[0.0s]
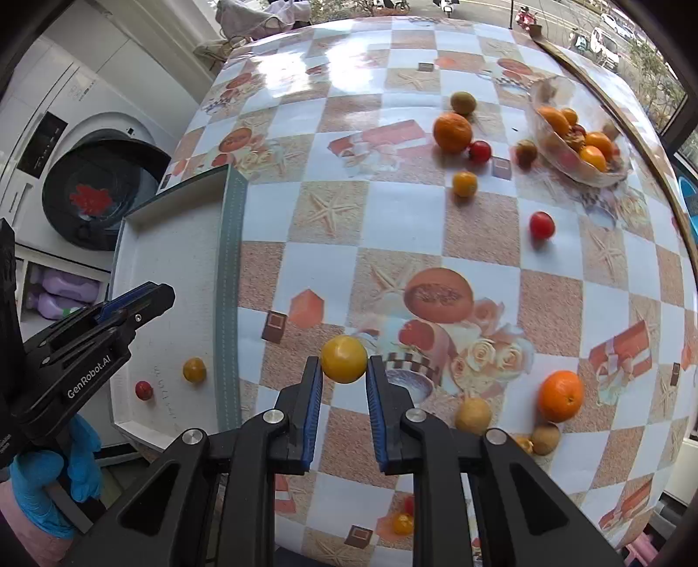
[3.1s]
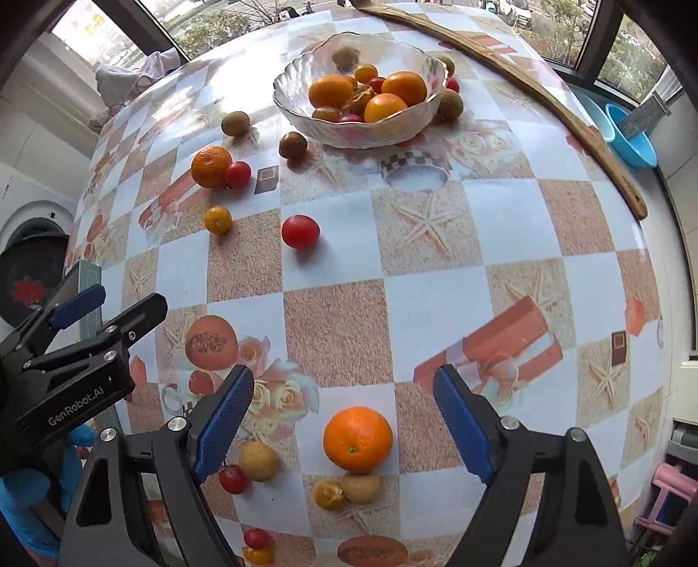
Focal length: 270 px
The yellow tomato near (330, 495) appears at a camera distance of 133mm.
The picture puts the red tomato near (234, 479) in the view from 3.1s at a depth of 146mm.
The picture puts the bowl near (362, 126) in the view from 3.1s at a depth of 137mm.
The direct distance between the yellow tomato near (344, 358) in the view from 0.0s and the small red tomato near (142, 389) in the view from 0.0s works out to 267mm.
